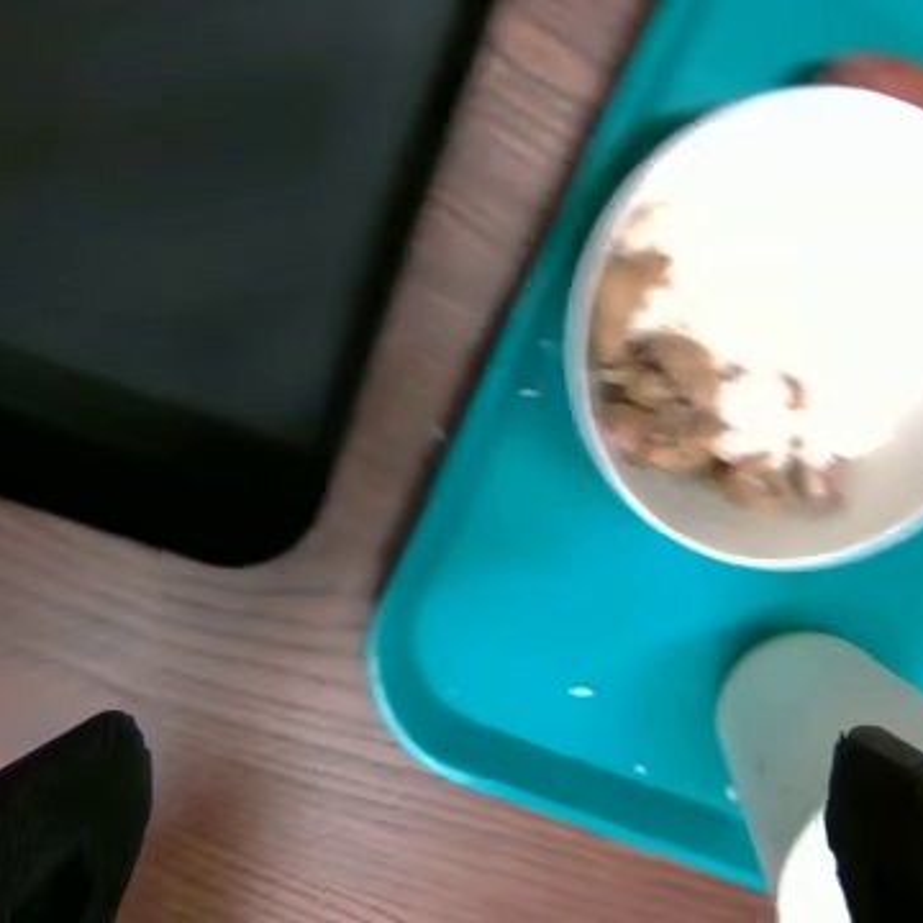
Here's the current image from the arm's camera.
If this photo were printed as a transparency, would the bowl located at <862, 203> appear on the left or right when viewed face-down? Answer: Left.
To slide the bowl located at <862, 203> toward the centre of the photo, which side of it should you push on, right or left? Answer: Right.
